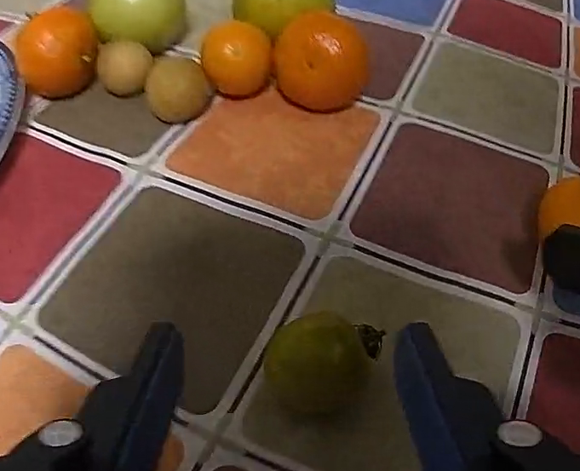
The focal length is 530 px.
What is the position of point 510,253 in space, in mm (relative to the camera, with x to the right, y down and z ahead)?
(80, 7, 177)

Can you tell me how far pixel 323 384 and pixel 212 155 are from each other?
0.109m

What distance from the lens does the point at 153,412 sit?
0.297 feet

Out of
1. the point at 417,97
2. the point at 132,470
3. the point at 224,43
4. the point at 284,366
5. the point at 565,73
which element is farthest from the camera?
the point at 565,73

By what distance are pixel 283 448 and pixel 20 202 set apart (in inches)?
5.38

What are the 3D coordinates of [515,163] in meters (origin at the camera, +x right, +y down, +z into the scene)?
(0.096, -0.029, 0.206)

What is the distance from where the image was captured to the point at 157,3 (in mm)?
222

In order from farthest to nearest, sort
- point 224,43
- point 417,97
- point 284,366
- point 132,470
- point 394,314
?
point 417,97 → point 224,43 → point 394,314 → point 284,366 → point 132,470

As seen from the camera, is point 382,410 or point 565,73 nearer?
point 382,410

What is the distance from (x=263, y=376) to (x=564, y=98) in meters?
0.205

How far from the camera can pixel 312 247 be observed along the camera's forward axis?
0.178 m

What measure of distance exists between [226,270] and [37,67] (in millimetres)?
130

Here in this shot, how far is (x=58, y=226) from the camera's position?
0.594ft

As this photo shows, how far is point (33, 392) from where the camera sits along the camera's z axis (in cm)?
14.2

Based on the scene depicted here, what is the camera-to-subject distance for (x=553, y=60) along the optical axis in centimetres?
25.8

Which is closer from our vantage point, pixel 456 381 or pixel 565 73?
pixel 456 381

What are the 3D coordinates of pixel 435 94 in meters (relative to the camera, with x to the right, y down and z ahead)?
(0.069, -0.066, 0.233)

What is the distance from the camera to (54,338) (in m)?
0.154

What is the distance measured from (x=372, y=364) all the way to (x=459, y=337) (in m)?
0.030

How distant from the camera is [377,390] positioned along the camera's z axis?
147 mm

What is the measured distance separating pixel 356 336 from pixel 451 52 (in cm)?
18.6

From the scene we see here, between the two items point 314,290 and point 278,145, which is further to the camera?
point 278,145

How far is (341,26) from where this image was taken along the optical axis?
7.96 inches
